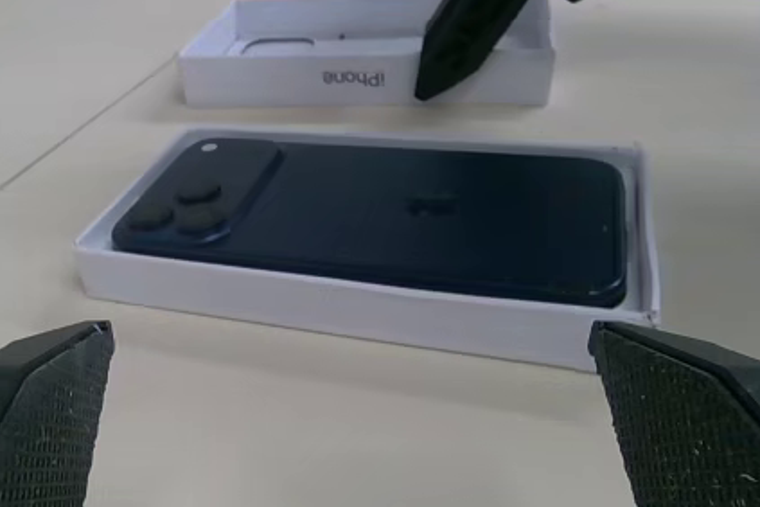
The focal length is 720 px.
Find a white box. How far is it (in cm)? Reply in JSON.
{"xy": [342, 306], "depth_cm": 20.7}
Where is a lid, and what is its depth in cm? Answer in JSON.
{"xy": [324, 72], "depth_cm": 33.7}
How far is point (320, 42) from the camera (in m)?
0.41
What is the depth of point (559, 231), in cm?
21.0
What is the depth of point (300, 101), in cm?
35.0
